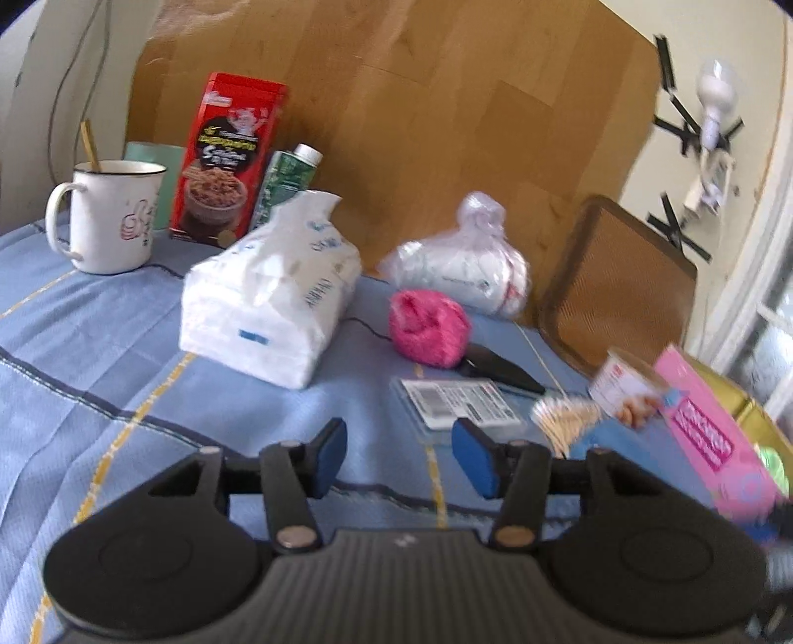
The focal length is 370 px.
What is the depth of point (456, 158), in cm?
45.3
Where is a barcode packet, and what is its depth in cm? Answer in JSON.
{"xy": [458, 399], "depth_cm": 24.2}
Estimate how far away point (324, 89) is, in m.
0.387
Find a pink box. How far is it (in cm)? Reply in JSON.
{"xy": [714, 430], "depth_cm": 27.8}
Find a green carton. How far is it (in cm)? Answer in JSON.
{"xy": [285, 186], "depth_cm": 33.9}
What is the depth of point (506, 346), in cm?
39.1
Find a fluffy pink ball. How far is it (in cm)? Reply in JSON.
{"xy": [428, 327], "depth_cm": 26.9}
